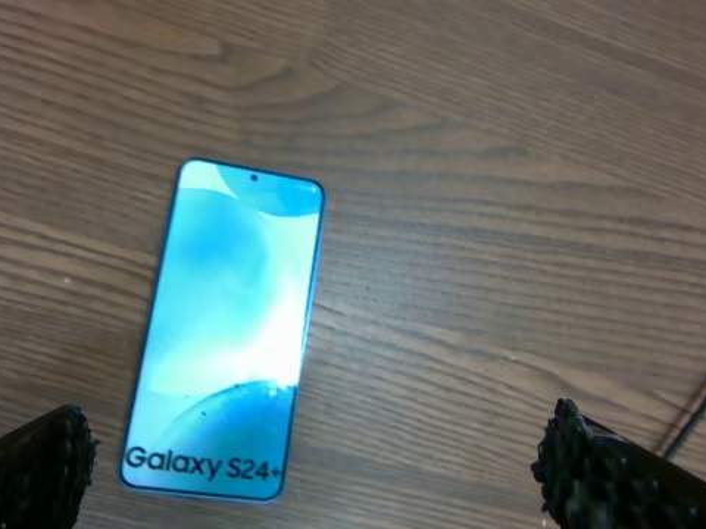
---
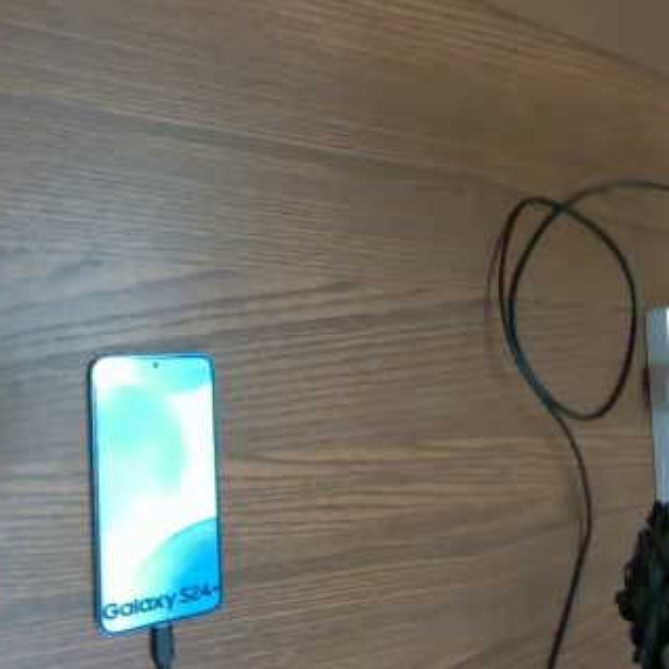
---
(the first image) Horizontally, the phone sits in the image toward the left.
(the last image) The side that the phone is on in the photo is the left.
